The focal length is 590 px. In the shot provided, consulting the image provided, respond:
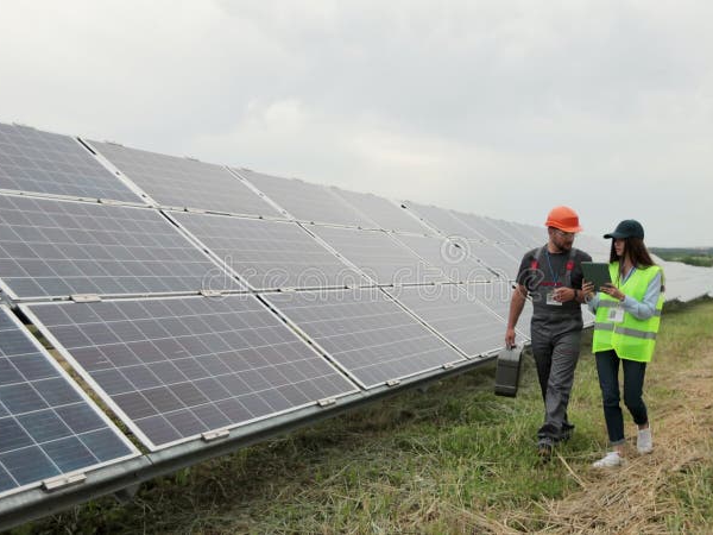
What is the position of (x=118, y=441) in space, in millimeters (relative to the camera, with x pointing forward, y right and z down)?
(3980, -1577, 1155)

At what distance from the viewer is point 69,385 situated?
4.20 metres

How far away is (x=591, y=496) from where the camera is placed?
503 centimetres

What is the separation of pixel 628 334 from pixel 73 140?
6.99 meters

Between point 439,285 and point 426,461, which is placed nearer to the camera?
point 426,461

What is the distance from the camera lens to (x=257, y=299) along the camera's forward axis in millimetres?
6458

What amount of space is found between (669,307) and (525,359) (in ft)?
61.7

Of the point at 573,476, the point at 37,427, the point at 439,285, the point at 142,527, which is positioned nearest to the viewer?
the point at 37,427

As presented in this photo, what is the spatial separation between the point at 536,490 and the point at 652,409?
3987mm

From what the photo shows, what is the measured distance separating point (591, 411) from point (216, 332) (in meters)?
5.08

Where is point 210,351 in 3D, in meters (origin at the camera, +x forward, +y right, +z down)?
(5.31, -1.29, 0.75)

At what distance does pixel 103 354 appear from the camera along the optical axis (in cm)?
464

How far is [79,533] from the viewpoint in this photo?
14.9 ft

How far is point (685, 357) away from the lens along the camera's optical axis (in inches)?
512

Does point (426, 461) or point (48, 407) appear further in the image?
point (426, 461)

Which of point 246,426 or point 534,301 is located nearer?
point 246,426

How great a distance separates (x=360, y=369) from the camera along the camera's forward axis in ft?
20.4

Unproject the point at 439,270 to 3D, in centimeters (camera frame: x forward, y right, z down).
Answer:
(1058, 150, 5)

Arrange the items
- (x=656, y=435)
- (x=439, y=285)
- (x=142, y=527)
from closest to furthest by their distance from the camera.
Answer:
(x=142, y=527), (x=656, y=435), (x=439, y=285)

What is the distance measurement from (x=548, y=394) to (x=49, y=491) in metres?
4.65

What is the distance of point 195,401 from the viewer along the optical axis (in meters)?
4.70

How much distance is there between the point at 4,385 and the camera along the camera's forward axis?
3.95 metres

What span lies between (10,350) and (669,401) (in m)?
8.36
